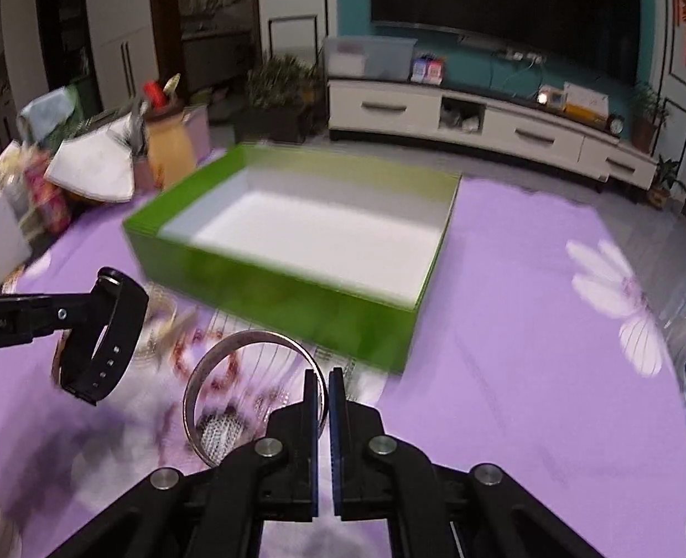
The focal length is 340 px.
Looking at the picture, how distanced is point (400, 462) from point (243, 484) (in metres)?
0.037

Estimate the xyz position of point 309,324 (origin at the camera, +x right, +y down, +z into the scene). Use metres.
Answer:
(-0.023, 0.032, 0.237)

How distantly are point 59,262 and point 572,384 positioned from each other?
1.958 feet

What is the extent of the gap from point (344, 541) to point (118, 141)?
2.013 feet

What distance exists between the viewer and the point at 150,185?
46.4 centimetres

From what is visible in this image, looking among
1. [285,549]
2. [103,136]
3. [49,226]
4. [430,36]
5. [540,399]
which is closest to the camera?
[285,549]

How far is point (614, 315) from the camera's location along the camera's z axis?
0.278 metres

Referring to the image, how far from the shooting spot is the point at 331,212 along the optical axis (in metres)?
0.406

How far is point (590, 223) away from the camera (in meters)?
0.422

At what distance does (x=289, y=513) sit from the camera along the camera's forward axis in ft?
0.205

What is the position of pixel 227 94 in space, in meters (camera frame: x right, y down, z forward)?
(-1.218, -2.016, 3.152)

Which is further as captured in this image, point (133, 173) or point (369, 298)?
point (133, 173)

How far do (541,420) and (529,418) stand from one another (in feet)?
0.038

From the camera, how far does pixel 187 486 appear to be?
2.41 inches

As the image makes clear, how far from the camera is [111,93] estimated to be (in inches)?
85.00

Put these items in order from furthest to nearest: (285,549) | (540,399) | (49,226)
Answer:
(49,226) > (540,399) > (285,549)

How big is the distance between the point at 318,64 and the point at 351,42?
0.398m

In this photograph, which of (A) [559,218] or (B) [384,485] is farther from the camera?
(A) [559,218]

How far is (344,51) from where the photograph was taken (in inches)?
59.19

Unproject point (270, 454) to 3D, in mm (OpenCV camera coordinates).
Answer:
(-17, 42, 73)

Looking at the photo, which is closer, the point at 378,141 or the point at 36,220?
the point at 36,220

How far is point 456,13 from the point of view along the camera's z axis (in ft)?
4.566

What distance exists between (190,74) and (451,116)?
2.367 meters
